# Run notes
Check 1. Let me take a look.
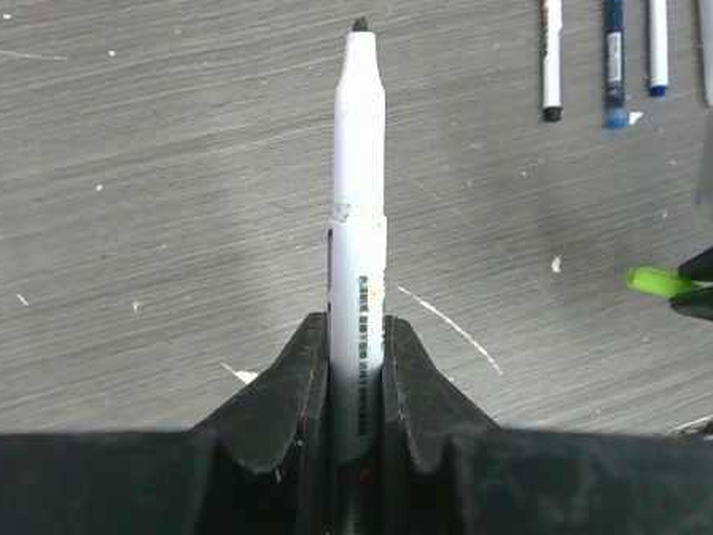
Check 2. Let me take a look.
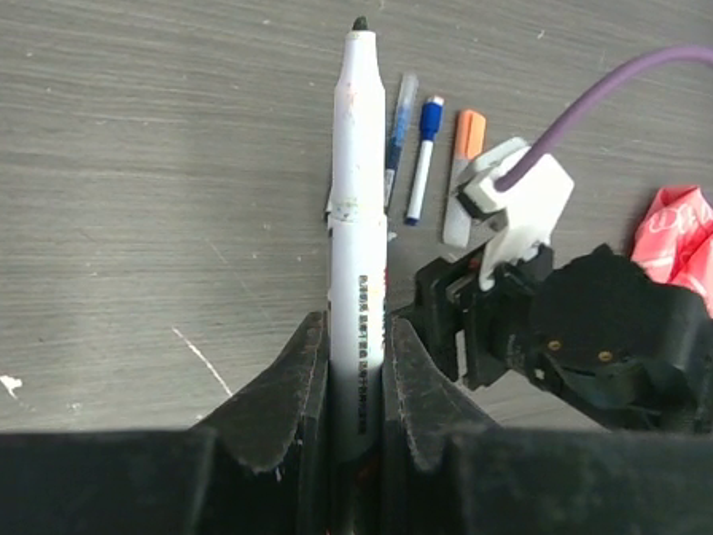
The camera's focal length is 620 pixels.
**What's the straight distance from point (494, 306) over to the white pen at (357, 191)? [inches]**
11.0 inches

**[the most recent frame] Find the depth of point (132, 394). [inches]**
15.3 inches

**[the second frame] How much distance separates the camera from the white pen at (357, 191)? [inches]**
3.9 inches

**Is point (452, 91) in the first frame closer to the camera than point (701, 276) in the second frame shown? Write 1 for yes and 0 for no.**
1

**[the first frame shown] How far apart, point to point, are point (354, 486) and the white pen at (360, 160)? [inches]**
2.2 inches

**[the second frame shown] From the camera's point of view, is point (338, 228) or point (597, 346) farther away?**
point (597, 346)

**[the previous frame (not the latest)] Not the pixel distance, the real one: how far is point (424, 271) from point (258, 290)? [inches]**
3.7 inches

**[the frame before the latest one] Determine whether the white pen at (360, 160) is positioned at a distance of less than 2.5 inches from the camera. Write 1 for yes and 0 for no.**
0

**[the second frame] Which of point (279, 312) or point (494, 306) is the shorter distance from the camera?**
point (494, 306)

